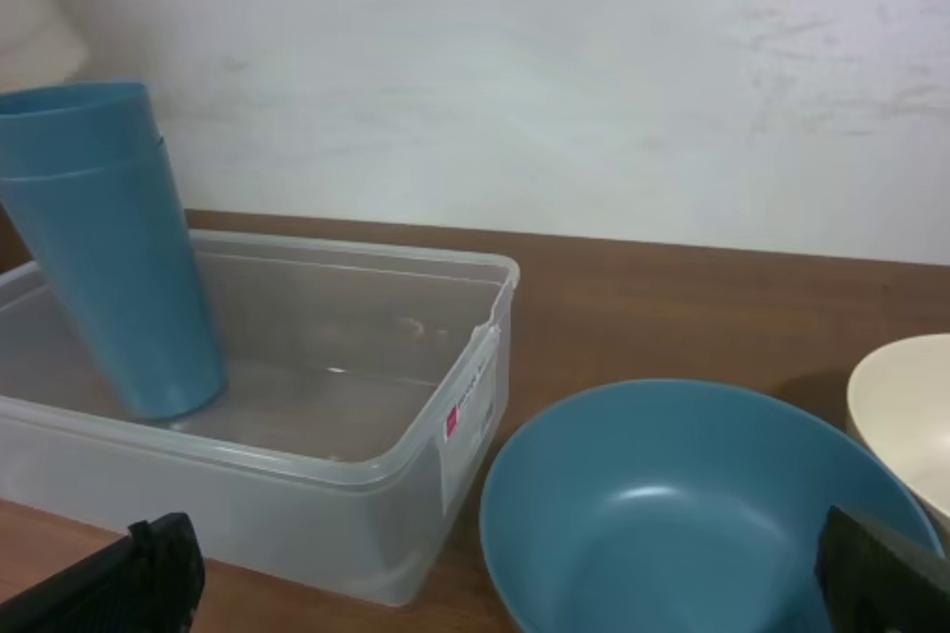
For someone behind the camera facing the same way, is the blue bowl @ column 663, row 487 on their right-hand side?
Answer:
yes
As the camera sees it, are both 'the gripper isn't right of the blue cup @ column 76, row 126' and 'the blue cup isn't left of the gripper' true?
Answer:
no
